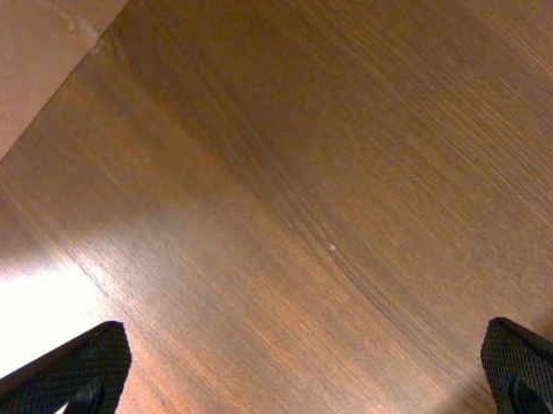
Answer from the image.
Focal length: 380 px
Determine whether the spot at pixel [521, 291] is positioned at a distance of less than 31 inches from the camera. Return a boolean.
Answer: True
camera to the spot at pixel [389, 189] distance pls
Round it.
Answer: It's about 14 inches away.
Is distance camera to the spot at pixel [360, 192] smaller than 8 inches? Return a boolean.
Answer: False
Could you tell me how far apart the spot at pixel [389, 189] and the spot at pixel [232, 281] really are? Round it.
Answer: About 7 inches apart.
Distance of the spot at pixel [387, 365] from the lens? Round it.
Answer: About 14 inches from the camera.
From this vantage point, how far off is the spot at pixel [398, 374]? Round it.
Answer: Somewhere near 14 inches.
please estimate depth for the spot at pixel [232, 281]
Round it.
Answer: 16 inches, roughly.
